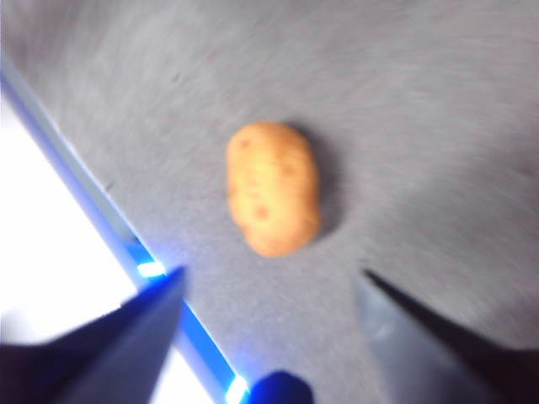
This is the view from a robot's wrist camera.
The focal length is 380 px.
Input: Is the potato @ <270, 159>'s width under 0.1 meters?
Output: yes
